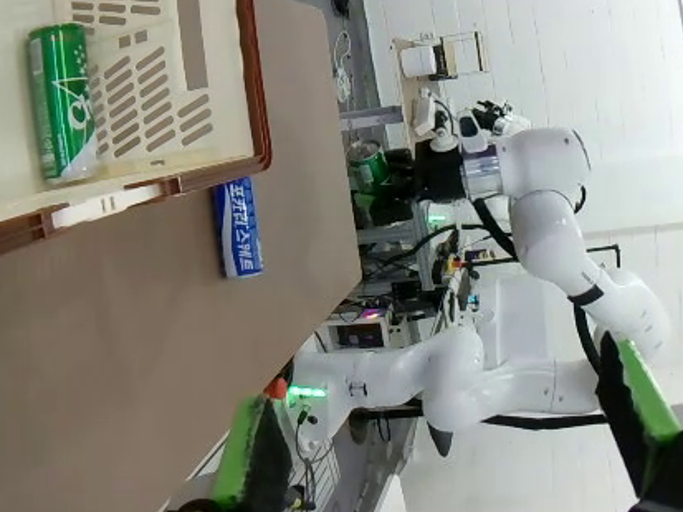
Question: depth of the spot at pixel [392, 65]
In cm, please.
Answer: ~436.3 centimetres.

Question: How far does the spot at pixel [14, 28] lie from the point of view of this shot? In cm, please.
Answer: ~43.8 centimetres.

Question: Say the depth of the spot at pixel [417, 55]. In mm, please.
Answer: ~2612 millimetres.

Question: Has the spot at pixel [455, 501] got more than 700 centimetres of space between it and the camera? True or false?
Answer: False.

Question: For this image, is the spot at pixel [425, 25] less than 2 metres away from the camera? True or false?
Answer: False.

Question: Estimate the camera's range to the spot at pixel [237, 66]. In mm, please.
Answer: ~441 millimetres.

